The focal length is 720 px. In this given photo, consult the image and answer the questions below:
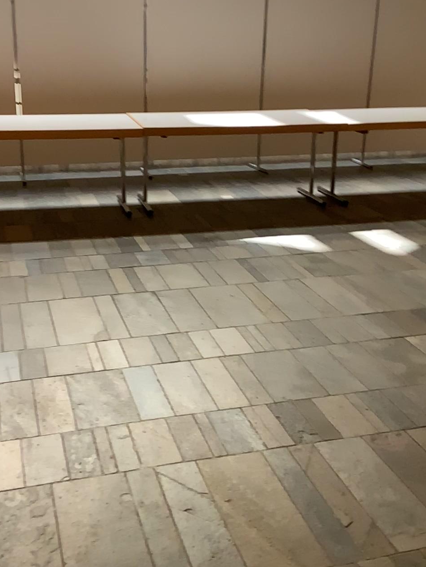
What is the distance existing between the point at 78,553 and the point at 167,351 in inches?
54.1

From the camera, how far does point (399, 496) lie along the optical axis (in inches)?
97.2

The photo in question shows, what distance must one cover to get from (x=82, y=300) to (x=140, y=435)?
4.52ft

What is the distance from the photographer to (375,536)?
228 centimetres

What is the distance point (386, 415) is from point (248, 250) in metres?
2.15

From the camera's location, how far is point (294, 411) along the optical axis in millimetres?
2961

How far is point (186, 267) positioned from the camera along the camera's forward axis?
4557 mm

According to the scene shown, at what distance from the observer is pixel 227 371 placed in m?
3.28

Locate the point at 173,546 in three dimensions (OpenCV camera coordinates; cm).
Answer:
(-12, 79, 221)

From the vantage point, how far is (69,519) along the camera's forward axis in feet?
7.58

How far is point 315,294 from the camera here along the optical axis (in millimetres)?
4179

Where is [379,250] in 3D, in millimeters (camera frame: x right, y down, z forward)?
(1142, -231, 4959)

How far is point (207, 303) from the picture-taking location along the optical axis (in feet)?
13.1

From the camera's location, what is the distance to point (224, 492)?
2459 millimetres

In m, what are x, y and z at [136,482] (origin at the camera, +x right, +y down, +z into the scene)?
(-0.26, 0.68, 2.50)
